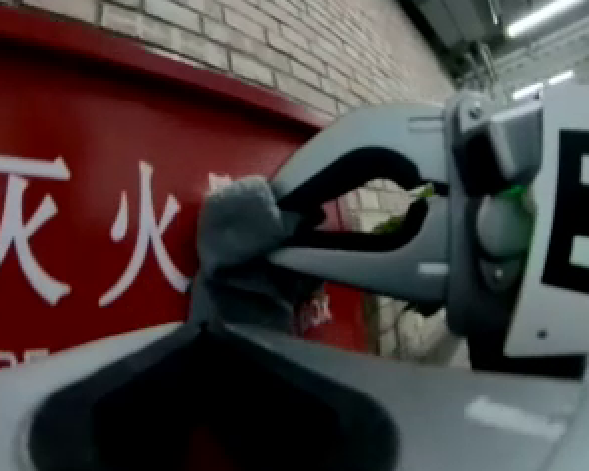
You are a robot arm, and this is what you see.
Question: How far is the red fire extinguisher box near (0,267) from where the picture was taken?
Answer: 3.0 inches

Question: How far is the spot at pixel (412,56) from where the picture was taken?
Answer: 72.0 inches

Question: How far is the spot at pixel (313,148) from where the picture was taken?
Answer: 6.0 inches

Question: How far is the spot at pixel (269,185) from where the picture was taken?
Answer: 6.2 inches

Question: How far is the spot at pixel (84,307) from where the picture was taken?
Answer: 4.0 inches

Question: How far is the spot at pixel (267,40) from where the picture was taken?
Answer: 22.6 inches

